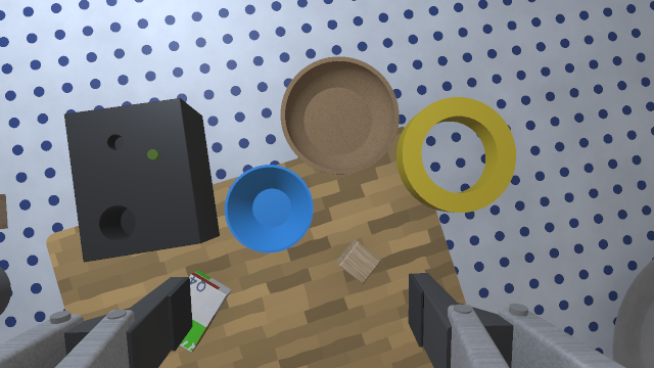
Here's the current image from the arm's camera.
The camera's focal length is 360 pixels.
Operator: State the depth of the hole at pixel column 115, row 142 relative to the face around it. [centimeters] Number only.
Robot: 1
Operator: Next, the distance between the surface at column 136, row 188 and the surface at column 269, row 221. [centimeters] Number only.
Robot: 12
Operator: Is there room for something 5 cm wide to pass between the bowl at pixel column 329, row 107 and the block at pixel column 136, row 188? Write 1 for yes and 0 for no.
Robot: 1
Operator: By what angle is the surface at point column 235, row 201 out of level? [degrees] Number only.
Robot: 54
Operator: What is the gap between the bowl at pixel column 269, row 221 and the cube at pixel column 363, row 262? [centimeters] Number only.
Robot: 4
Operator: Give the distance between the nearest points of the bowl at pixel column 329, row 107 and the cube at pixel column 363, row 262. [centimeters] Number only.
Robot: 6
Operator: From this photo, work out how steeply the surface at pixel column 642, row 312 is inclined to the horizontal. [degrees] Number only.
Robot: 19
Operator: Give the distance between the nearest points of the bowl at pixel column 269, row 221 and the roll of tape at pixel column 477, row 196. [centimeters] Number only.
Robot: 9
